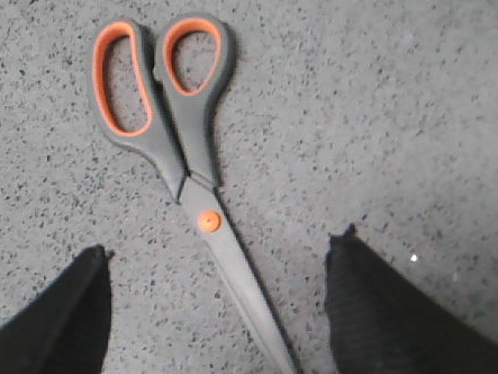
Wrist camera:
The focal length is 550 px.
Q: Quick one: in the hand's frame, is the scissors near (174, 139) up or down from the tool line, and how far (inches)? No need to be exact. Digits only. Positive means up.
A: -1
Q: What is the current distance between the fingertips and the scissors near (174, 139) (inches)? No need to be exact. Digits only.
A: 6
